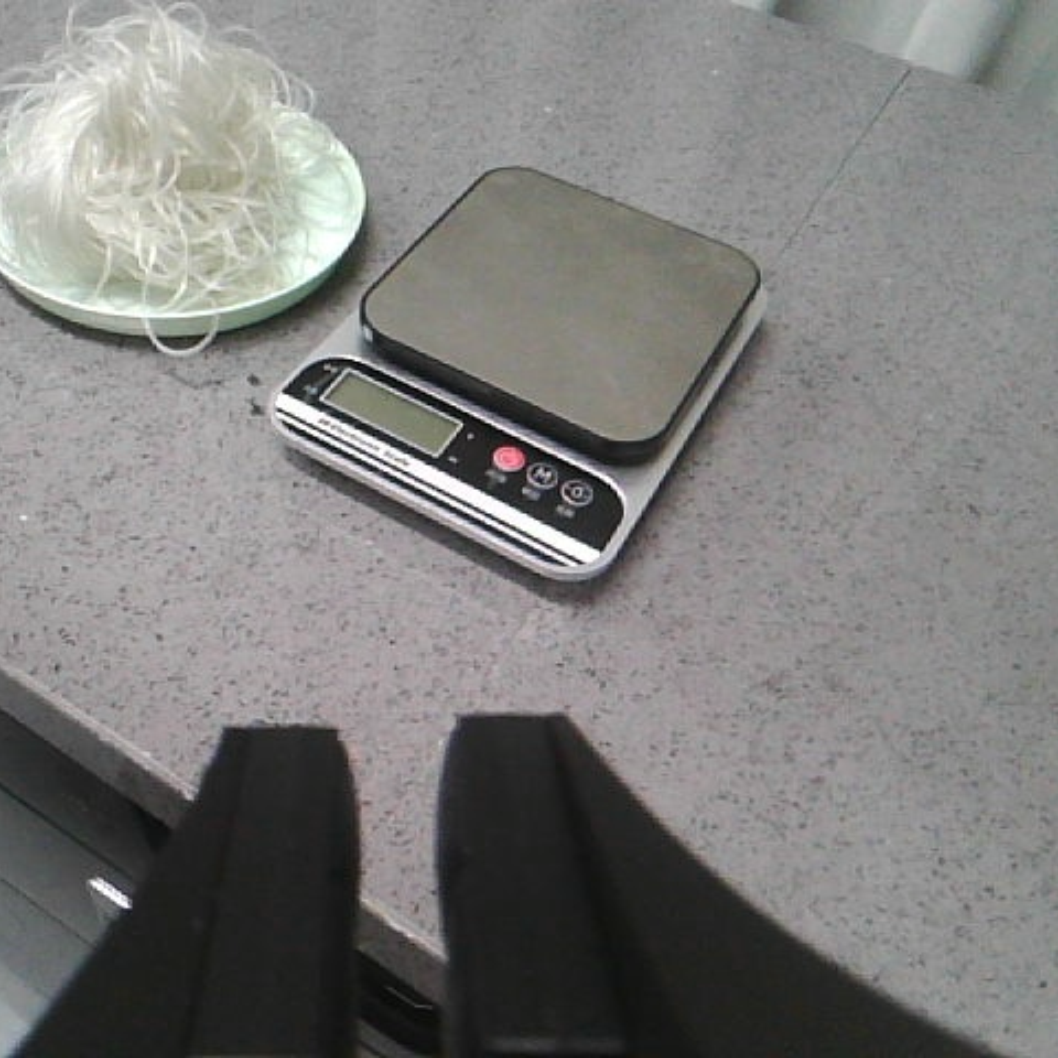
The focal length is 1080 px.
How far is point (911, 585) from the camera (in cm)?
41.7
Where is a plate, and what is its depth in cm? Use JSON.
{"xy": [331, 188], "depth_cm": 53.0}
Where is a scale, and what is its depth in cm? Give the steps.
Pixel: (519, 384)
Edges: (389, 271), (681, 449)
Size in pixels = sqrt((681 - 389)^2 + (449 - 271)^2) = 342 px
Real size ≈ 14.0 cm
Distance from the camera = focal length * real size / size in pixels = 1080 * 14.0 / 342 = 44.2 cm
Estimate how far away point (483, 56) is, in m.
0.653
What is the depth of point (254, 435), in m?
0.442
